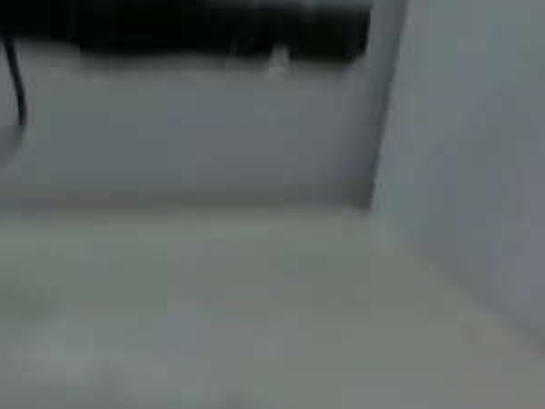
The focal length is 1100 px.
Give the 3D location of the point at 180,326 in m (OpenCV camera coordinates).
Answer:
(-0.053, 0.070, 0.629)

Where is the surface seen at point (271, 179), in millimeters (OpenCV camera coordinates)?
(-1, -19, 819)

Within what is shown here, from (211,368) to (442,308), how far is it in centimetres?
18.2

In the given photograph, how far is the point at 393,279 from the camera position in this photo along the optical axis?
73.7 cm

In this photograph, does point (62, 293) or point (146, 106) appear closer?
point (62, 293)

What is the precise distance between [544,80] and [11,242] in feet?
1.119

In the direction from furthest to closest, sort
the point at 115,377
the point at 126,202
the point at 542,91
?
the point at 126,202 → the point at 542,91 → the point at 115,377

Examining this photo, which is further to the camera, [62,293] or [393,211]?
[393,211]

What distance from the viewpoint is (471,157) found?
72.9 cm

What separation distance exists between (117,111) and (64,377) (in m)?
0.241

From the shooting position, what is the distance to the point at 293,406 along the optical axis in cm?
56.7

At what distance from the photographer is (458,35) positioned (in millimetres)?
732

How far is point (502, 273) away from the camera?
2.329 feet

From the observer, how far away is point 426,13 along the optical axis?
2.499 ft

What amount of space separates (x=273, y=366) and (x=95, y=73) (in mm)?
244

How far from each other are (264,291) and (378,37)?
218 mm

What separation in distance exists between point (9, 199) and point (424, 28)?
30.6cm

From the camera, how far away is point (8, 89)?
70.3 centimetres

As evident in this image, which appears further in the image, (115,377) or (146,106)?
(146,106)

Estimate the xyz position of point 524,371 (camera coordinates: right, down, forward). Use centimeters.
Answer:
(14.2, 9.5, 64.0)

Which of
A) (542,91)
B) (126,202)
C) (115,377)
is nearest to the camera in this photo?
(115,377)

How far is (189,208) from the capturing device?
80.1cm

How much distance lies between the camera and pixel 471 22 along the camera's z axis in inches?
28.30
